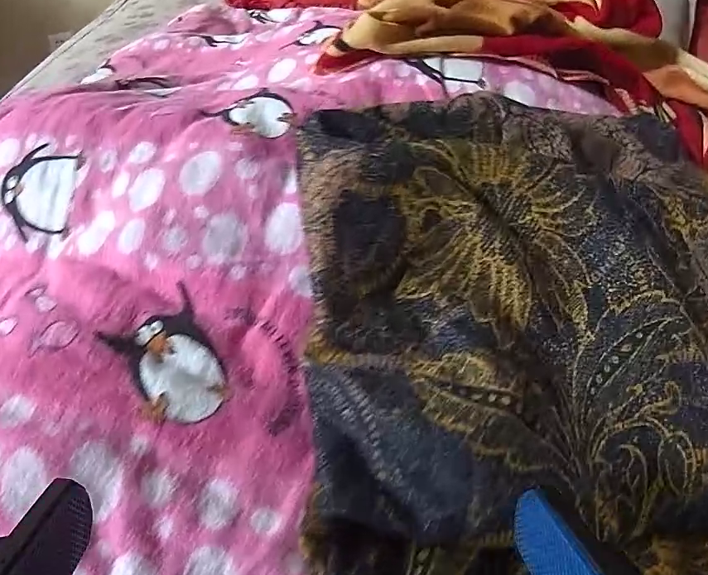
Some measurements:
**Question:** In this picture, how far from the camera is the pink penguin blanket seen at (112, 271)? In metres, please.
**Answer:** 0.189 meters

**Question:** In this picture, how far from the camera is the spot at (506, 392)? In metres, please.
**Answer:** 0.158 meters

**Question:** In this picture, how far from the camera is the spot at (423, 497)? In metres, please.
**Answer:** 0.130 meters

**Question:** In this picture, how far from the camera is the spot at (303, 397)? In metres, please.
**Answer:** 0.170 meters

**Question:** In this picture, how far from the camera is the spot at (177, 478)? In metres, please.
**Answer:** 0.140 meters

**Question:** In this picture, how far from the camera is the spot at (566, 385)? In metres, please.
**Answer:** 0.162 meters

**Question:** Judging from the image, how far is the pink penguin blanket seen at (112, 271) from the spot at (566, 385)? In metres, please.
**Answer:** 0.177 meters

**Question:** How far away from the viewer does the spot at (260, 265) sit? In metres, please.
**Answer:** 0.194 meters

